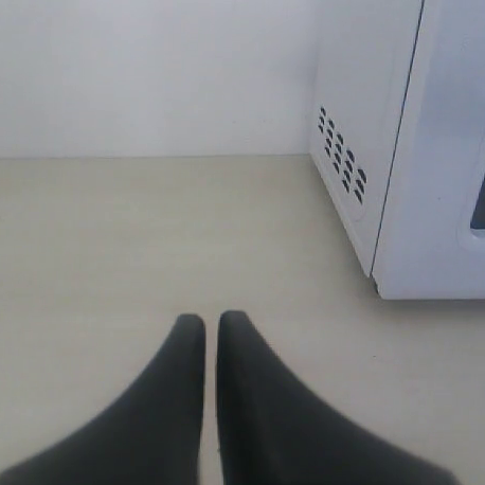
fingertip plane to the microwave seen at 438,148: 13.9 cm
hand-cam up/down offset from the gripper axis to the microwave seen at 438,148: Up by 2.2 cm
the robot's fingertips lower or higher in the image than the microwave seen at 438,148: Lower
